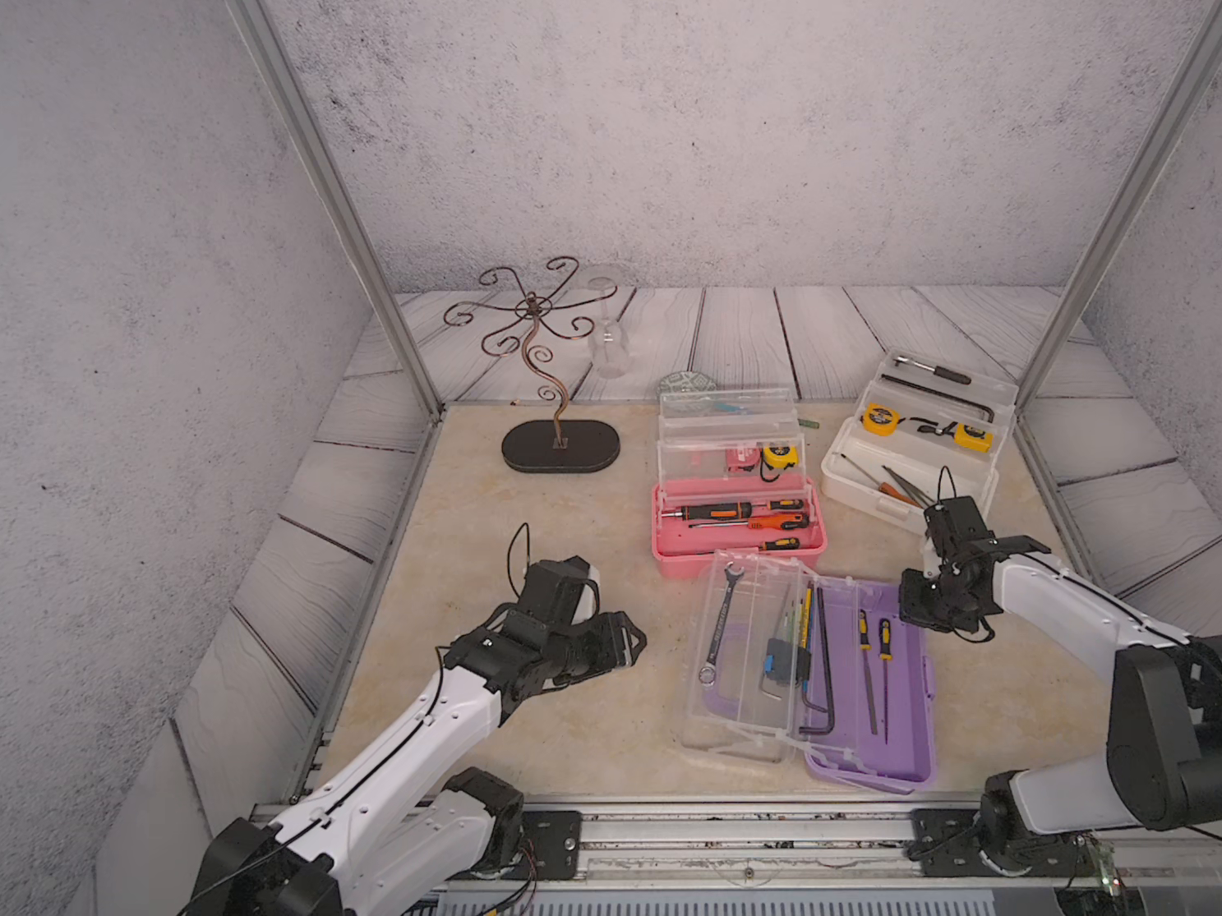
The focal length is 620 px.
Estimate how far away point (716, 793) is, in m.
0.794
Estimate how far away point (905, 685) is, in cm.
86.8
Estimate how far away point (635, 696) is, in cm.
87.2
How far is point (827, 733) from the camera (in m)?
0.760
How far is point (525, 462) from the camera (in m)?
1.123
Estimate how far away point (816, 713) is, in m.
0.777
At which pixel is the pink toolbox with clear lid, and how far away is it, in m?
(731, 476), 1.029 m
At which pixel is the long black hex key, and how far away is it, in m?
(989, 412), 1.062 m
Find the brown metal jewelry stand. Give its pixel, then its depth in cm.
(554, 446), 114.4 cm
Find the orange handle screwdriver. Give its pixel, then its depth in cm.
(763, 521), 103.7 cm
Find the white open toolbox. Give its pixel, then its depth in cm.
(927, 431), 109.2 cm
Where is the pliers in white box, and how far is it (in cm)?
(923, 499), 107.4 cm
